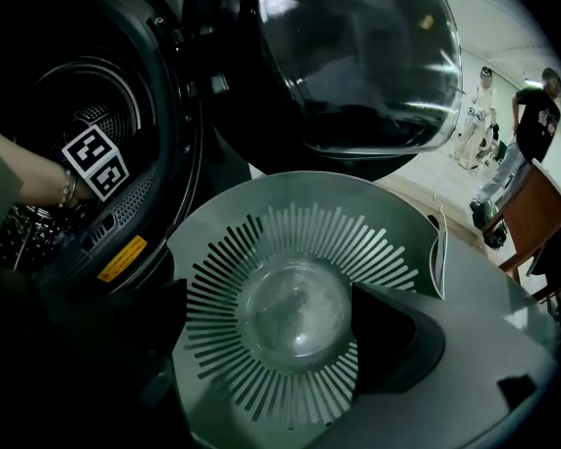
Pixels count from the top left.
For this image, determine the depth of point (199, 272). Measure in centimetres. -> Around 21.6 cm.
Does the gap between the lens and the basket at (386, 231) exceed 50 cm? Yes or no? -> No.
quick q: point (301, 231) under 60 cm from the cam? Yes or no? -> Yes.
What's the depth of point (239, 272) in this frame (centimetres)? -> Around 33.0 cm.
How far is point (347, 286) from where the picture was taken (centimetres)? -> Around 36.2 cm.
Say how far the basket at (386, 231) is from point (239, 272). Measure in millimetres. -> Around 306 mm.
